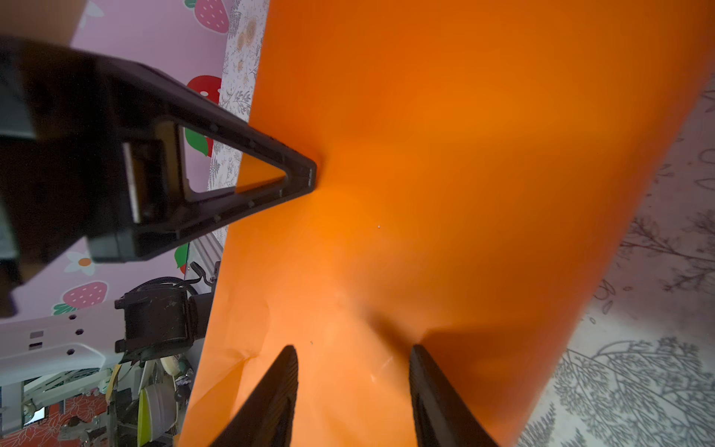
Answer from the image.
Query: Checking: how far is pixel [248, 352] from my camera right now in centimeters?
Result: 15.7
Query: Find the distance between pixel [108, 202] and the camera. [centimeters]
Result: 8.5
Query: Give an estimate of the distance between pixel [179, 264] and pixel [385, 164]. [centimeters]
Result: 72.7
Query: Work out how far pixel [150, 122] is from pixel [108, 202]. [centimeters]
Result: 2.9
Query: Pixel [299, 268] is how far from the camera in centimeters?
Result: 13.7
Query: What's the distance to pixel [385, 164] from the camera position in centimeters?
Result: 10.9
